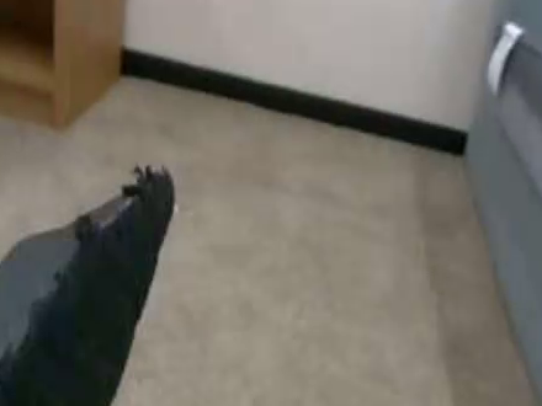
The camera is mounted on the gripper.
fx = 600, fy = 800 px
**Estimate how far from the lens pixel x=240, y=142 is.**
The camera is 127 centimeters from pixel x=240, y=142.

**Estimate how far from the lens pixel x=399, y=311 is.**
The camera is 87 centimeters from pixel x=399, y=311.

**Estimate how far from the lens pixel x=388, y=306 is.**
The camera is 88 centimeters from pixel x=388, y=306.

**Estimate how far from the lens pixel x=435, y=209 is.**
The camera is 116 centimeters from pixel x=435, y=209.

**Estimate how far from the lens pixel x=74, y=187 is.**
The camera is 102 centimeters from pixel x=74, y=187.

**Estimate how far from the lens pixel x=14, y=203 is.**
The camera is 96 centimeters from pixel x=14, y=203.

